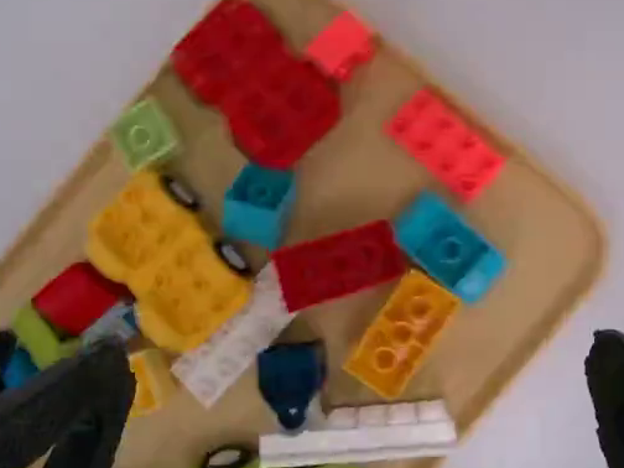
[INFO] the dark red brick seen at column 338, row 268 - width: 3.2 cm
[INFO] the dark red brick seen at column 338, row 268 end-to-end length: 6.4 cm
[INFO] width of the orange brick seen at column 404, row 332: 3.3 cm
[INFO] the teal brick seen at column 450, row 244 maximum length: 6.0 cm
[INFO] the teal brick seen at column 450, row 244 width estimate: 3.3 cm
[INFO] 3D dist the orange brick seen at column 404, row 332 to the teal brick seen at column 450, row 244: 5.3 cm
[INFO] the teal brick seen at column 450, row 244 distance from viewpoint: 25.8 cm
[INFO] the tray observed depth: 27.5 cm
